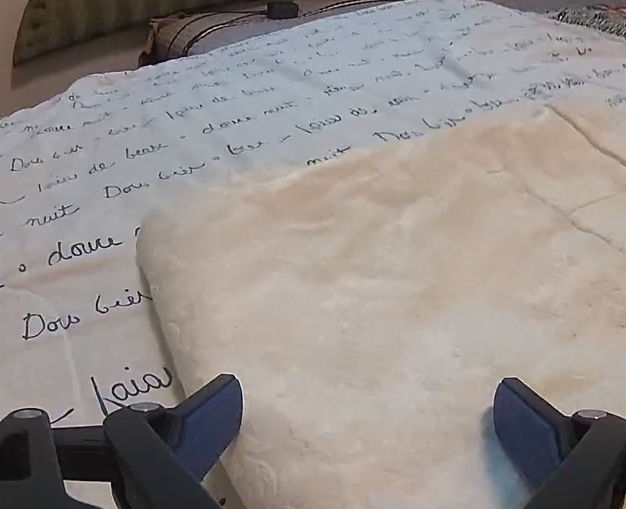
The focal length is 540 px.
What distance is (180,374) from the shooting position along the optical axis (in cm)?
19.6

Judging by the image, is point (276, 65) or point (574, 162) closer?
point (574, 162)

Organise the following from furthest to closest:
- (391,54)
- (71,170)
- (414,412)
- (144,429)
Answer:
(391,54)
(71,170)
(414,412)
(144,429)

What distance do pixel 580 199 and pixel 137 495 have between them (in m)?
0.25

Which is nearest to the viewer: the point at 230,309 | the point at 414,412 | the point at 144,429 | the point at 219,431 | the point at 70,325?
the point at 144,429

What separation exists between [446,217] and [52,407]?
19.7 cm

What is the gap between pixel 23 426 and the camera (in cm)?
8.6

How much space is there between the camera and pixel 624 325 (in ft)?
0.59

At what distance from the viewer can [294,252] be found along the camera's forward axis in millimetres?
234

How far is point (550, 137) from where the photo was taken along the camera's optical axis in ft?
0.97

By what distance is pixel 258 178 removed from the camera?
11.14 inches

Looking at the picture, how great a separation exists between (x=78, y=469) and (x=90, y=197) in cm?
32.1

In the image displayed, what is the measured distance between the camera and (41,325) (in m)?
0.25

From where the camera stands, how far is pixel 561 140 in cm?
29.3

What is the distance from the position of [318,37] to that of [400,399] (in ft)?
2.11

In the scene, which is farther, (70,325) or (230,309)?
(70,325)

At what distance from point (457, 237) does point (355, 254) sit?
0.05 metres

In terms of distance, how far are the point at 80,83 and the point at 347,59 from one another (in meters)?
0.36

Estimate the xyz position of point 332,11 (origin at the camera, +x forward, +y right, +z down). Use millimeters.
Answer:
(1131, 33, -549)

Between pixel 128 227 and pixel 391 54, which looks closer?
pixel 128 227

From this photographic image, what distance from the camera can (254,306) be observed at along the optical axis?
208mm

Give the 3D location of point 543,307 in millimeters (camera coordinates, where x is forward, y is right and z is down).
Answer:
(195, 89, 21)

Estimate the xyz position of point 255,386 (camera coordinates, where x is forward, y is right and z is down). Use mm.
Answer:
(172, -19, 43)
